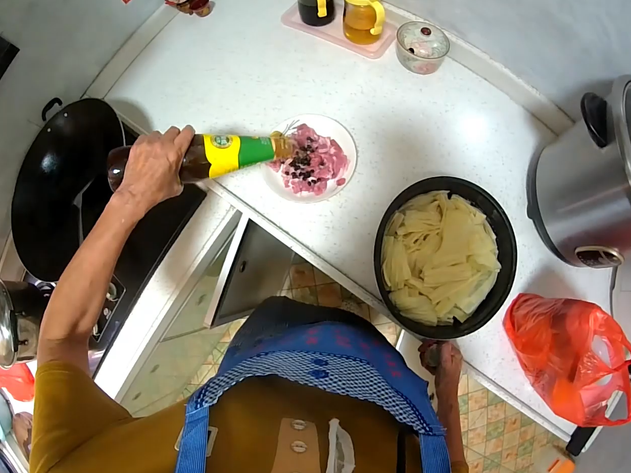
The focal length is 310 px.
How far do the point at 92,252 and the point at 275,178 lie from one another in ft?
1.157

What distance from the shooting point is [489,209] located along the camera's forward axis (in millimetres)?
437

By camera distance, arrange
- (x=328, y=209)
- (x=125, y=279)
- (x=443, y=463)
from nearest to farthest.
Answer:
(x=443, y=463) → (x=328, y=209) → (x=125, y=279)

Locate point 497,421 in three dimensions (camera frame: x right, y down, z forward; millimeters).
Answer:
(910, 906, 1134)

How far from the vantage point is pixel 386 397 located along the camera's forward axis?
0.780ft

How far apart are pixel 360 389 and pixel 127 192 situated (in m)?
0.325

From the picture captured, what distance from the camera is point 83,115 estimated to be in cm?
54.0

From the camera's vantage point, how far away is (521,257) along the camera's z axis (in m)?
0.510

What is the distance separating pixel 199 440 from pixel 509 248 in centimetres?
46.4

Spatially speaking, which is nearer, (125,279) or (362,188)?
(362,188)

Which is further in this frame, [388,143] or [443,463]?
[388,143]

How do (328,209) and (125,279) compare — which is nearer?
(328,209)

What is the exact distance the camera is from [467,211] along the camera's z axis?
46.3 cm

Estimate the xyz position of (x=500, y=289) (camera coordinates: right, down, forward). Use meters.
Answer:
(0.289, 0.083, 0.419)

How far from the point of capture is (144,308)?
627mm

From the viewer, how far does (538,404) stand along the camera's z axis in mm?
460

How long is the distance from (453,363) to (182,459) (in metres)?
0.415

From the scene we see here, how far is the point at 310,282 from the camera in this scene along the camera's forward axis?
1343 millimetres

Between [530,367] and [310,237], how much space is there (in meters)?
0.473

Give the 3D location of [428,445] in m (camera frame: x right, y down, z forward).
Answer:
(0.094, 0.167, 0.196)

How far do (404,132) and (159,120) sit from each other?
1.812ft

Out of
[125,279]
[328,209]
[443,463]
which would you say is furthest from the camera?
[125,279]

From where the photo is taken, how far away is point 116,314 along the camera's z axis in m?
0.623
